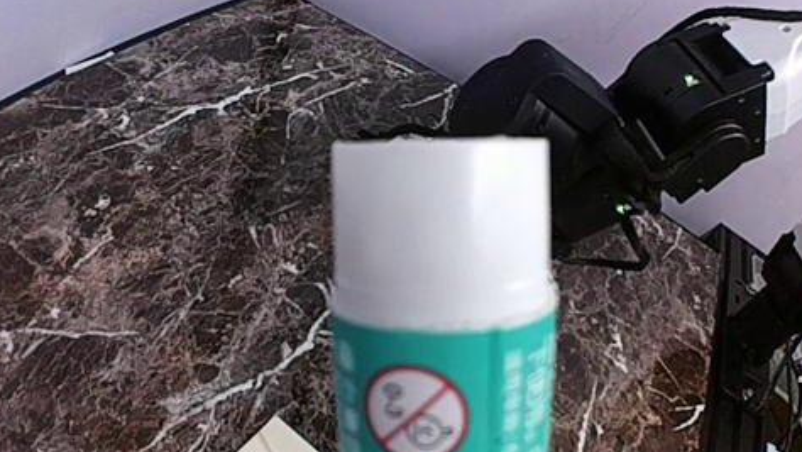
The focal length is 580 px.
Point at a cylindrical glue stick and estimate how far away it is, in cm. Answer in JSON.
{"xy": [444, 290], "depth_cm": 5.0}
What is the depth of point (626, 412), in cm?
46.1
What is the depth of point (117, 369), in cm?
33.3
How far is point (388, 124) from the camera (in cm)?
61.8
